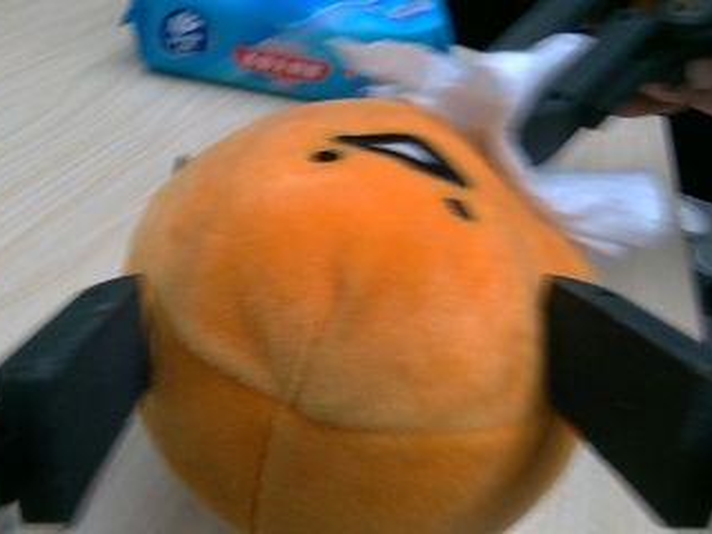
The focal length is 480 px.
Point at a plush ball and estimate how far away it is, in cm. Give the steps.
Position in the image: (345, 256)
Endpoints: (145, 317), (541, 317)
Apparent size = 541 - 145 = 396 px
Real size: about 7.0 cm
Distance = focal length * real size / apparent size = 480 * 7.0 / 396 = 8.5 cm
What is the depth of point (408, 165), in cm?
8.9
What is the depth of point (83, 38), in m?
0.35
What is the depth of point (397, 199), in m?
0.08
